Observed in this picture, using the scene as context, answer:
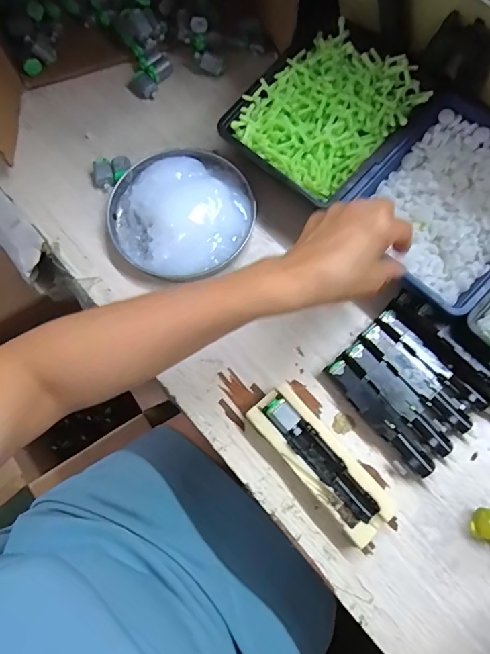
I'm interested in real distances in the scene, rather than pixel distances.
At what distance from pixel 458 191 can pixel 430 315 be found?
0.122 metres

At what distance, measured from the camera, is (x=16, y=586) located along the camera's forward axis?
8.18 inches

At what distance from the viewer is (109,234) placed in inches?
16.72

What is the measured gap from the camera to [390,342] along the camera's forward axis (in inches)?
15.09

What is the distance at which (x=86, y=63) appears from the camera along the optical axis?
19.43 inches

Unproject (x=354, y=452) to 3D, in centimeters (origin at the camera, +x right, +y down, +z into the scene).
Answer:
(9.7, 11.1, 37.4)

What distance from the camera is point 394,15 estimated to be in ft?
1.197

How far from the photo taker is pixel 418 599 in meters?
0.342

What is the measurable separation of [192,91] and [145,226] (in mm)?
188

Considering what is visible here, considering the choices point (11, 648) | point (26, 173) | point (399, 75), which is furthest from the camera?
point (26, 173)

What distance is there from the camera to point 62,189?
0.449 m

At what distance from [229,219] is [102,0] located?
1.051 feet

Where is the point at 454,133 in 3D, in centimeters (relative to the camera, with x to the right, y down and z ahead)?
(19.2, -17.8, 38.9)

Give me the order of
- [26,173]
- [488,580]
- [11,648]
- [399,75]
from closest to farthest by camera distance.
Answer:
[11,648] < [488,580] < [399,75] < [26,173]

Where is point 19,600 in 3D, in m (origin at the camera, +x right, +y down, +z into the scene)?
(-0.110, 0.133, 0.206)

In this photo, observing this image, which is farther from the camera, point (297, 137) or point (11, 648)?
point (297, 137)

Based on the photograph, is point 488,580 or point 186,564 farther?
point 186,564

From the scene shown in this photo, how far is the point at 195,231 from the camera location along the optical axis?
1.335 ft

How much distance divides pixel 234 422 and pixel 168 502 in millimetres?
144

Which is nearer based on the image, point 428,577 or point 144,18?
point 428,577

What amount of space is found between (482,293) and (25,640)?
14.98 inches

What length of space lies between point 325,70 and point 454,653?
515 mm

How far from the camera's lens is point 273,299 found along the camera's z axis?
293 millimetres
